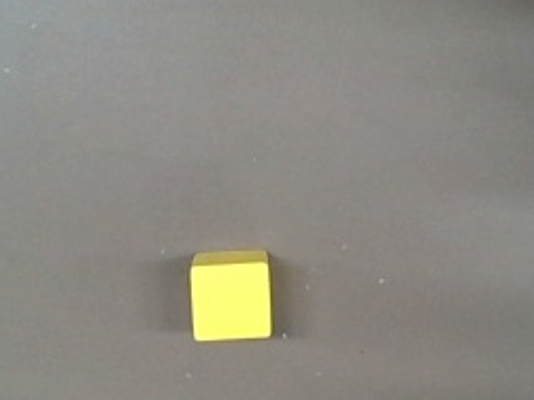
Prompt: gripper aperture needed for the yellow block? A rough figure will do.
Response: 5 cm

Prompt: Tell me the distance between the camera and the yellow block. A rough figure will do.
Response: 52 cm

